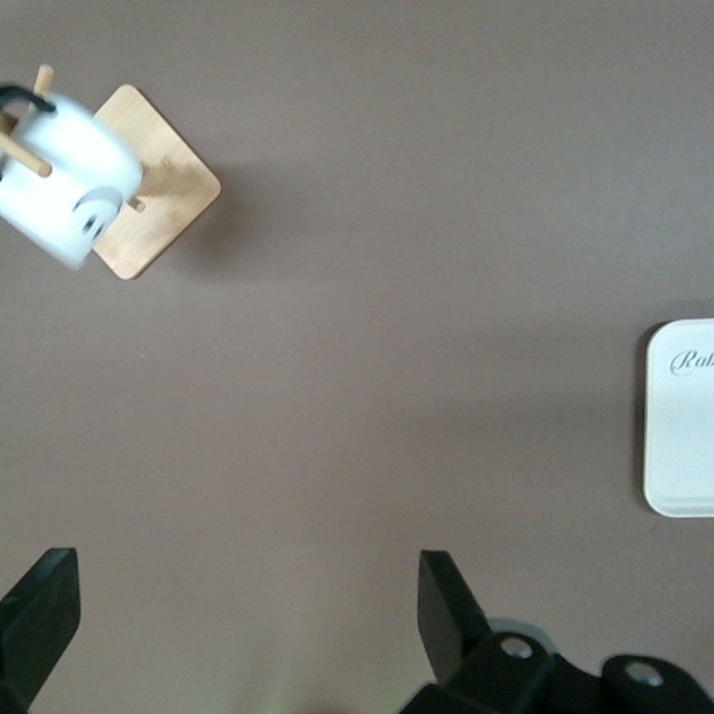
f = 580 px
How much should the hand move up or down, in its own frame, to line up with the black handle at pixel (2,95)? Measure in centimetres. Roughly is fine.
up: 21 centimetres
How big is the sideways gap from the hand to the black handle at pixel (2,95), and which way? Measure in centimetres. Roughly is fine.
left: 16 centimetres
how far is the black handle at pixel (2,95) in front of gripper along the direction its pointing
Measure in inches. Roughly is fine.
about 8 inches
